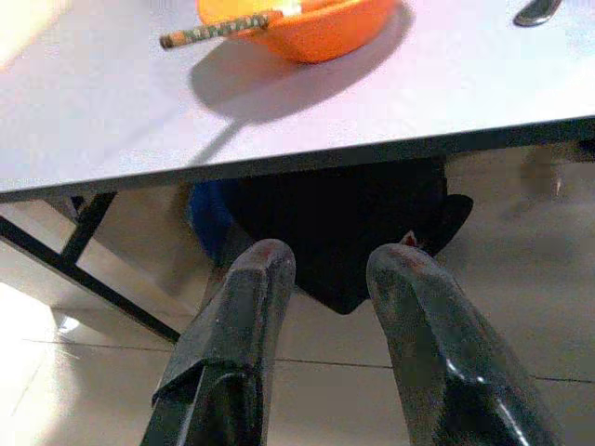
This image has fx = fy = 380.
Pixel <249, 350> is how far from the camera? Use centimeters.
Measured from the camera, pixel <249, 350> is 6.0cm away.
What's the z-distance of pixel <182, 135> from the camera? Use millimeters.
Pixel <182, 135> has a depth from the camera of 300mm.
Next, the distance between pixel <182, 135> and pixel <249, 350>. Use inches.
The vector from pixel <182, 135> to pixel <249, 350> has a length of 10.7in.
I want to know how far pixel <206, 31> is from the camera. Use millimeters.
Pixel <206, 31> has a depth from the camera of 194mm.
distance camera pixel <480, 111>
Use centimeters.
Pixel <480, 111> is at a depth of 21.4cm.
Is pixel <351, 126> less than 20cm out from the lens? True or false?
false
